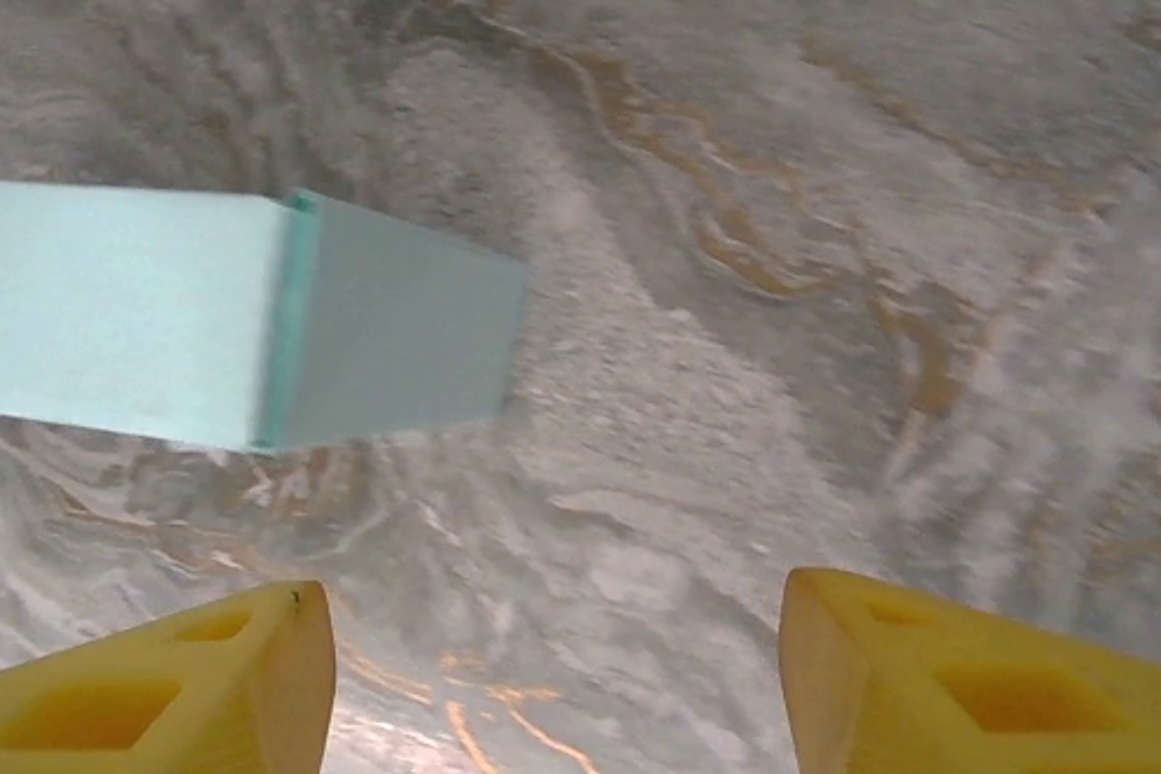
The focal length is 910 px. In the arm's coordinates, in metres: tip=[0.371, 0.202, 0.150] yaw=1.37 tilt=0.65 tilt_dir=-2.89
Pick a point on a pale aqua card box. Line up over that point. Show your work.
Pale aqua card box: at (208, 320)
Going straight down, the gripper lands at: (729, 491)
Error right in the picture ≈ -0.064 m
Error up in the picture ≈ 0.036 m
Picture right, in the arm's axes = (cos(yaw), sin(yaw)) = (cos(1.37), sin(1.37)) = (0.199, 0.980)
Picture up, in the arm's axes = (-sin(yaw), cos(yaw)) = (-0.980, 0.199)
Move = error right × picture right + error up × picture up = -0.064 × (0.199, 0.980) + 0.036 × (-0.980, 0.199) = (-0.048, -0.056) m
Goal = tip + move = (0.371, 0.202) + (-0.048, -0.056) = (0.323, 0.146) m
Distance to move = √((-0.048)² + (-0.056)²) = 0.074 m
Lined up before moving (within 0.02 m)? 0.074 ≥ 0.02, so no
